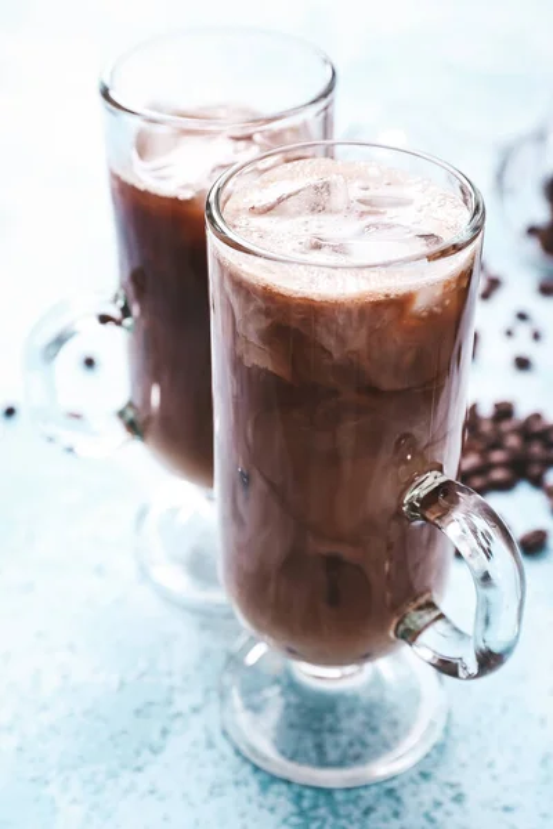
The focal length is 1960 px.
the glass base at (332, 715) long side: 2.6 inches
depth at the ice cube at (302, 196): 20.3 inches
object length the tall glass mug at (346, 458): 6.7 inches
the rim of glass at (275, 256) / the ice cube at (302, 196) distance: 1.4 inches
the glass base at (332, 715) or the tall glass mug at (346, 458) nearer camera: the tall glass mug
distance between the glass base at (332, 715) and the tall glass mug at (346, 458): 4.6 inches
